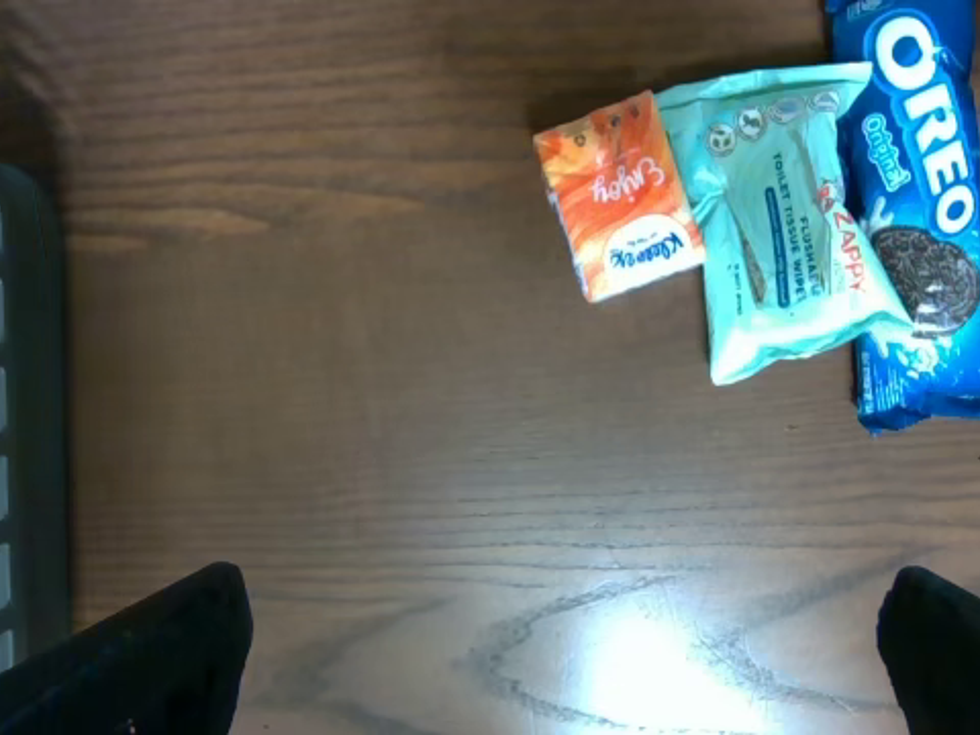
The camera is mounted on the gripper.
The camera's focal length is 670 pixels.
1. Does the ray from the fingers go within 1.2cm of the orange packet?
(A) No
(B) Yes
(A)
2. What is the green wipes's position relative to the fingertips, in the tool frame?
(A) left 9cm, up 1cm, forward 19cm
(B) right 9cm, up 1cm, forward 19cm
(B)
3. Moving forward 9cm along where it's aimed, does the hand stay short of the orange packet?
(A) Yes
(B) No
(A)
